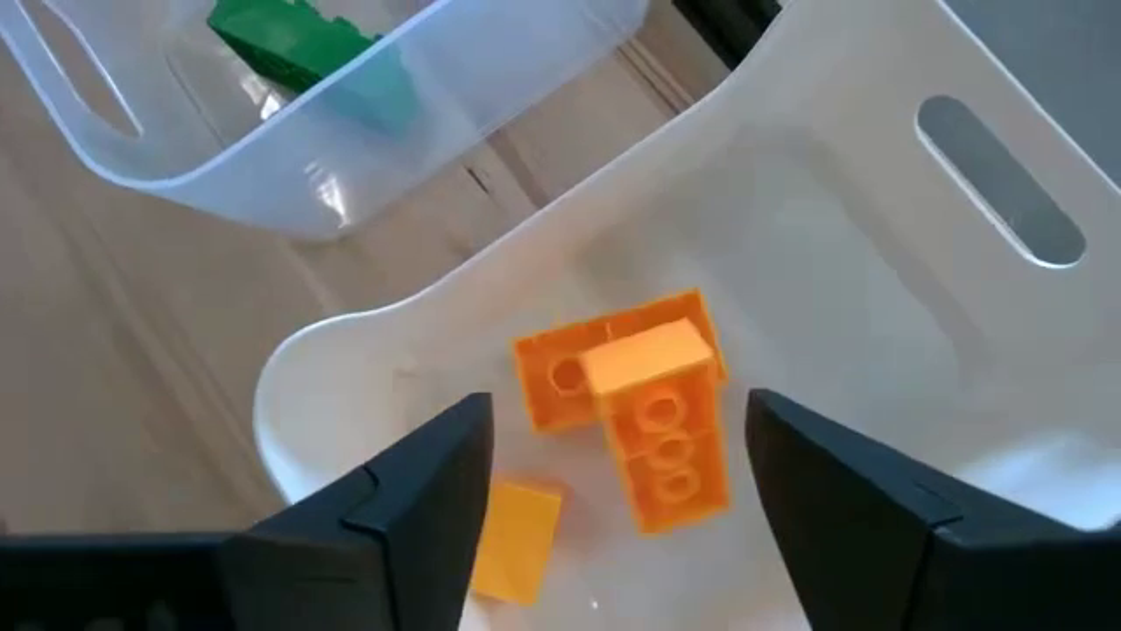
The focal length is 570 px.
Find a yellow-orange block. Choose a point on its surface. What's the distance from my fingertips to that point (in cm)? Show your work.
Where the fingertips would meet: at (627, 413), depth ≈ 10.9 cm
Yellow-orange block: at (522, 507), depth ≈ 16.8 cm
Forward = object depth - fingertip depth = 16.8 - 10.9 = 5.9 cm
Right of the fingertips ≈ -2.5 cm
Down from the fingertips ≈ 3.8 cm
Total distance = √(forward² + right² + down²) = √(5.9² + (-2.5)² + 3.8²) = 7.4 cm
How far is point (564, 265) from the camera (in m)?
0.212
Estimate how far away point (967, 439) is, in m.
0.177
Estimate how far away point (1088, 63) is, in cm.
22.2
